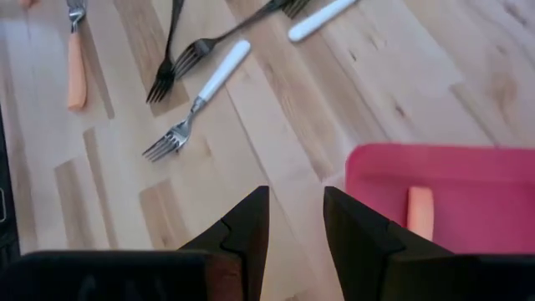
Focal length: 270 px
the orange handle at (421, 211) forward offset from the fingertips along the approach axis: 9.6 centimetres
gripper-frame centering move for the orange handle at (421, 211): 11.4 centimetres to the right, 7.0 centimetres down
